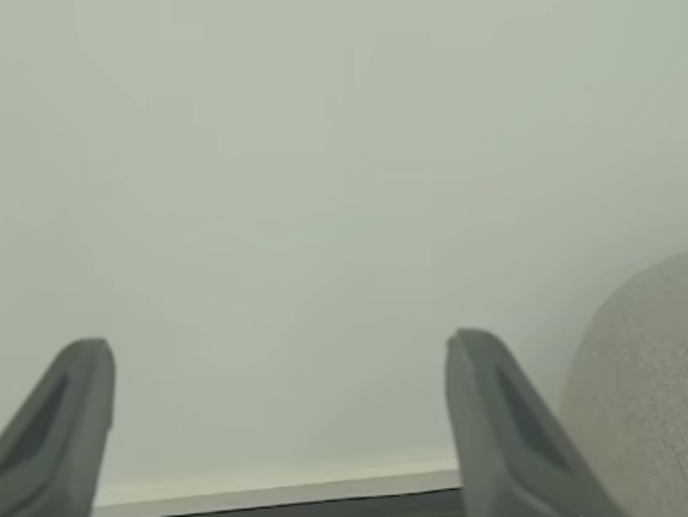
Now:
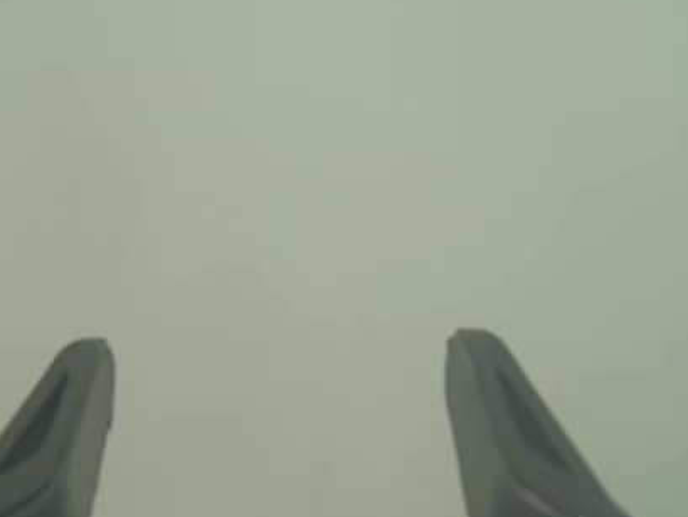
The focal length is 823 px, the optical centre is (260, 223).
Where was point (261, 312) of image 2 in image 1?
[80, 225]
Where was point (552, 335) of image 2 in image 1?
[350, 198]
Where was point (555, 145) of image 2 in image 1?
[321, 19]
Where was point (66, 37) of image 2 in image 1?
out of view
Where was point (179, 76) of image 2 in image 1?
out of view
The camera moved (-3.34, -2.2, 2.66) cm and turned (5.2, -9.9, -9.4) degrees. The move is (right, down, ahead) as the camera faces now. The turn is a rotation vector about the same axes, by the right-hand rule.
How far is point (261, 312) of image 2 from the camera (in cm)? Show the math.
Same point in image 1: (80, 225)
Lens distortion: small
Without the rotation = (80, 225) rotated by (-5.2, 9.9, 9.4) degrees = (220, 281)
Disparity in x = 220 - 261 = -41 px
Pixels from centre = 220 - 260 = -40 px
Depth = (focal length * move right - pixels from centre * move ahead) / disparity = (823 * (-3.34) - (-40) * 2.66) / (-41) = (-2748.82 - (-106.4)) / (-41) = -2642.42 / (-41) = 64.4 cm
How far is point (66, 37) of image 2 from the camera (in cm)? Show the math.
Same point in image 1: out of view, so can't triangulate
Depth by eye: about 60.9 cm
